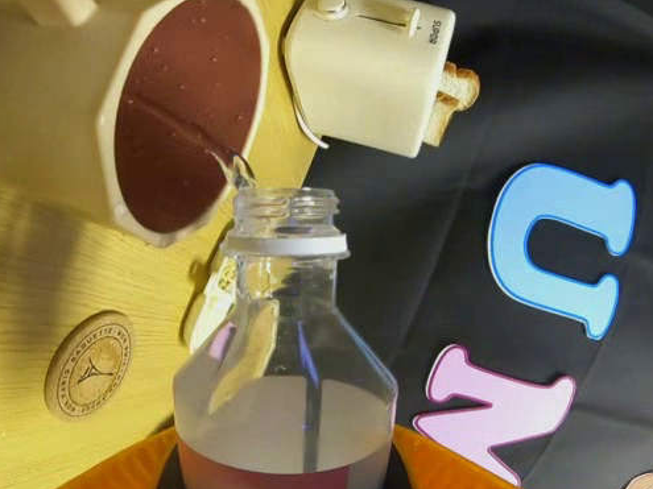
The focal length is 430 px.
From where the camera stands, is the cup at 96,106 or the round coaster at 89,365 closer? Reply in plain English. Of the cup at 96,106 and the round coaster at 89,365, the lower depth value goes to the cup.
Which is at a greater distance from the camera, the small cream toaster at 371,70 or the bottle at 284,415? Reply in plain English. In terms of distance to the camera, between the small cream toaster at 371,70 and the bottle at 284,415 the larger belongs to the small cream toaster.
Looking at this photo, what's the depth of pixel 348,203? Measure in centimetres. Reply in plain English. From the lens, pixel 348,203 is about 72.6 centimeters away.
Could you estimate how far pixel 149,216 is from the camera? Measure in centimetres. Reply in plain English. The distance between the lens and pixel 149,216 is 10.3 centimeters.
